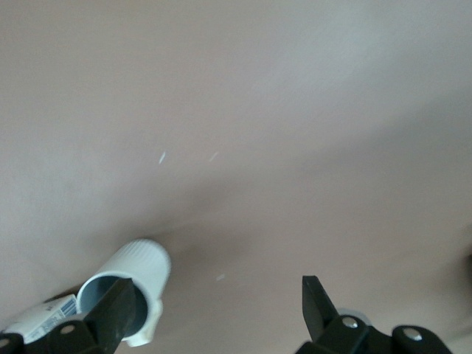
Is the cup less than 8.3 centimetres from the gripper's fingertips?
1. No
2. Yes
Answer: 1.
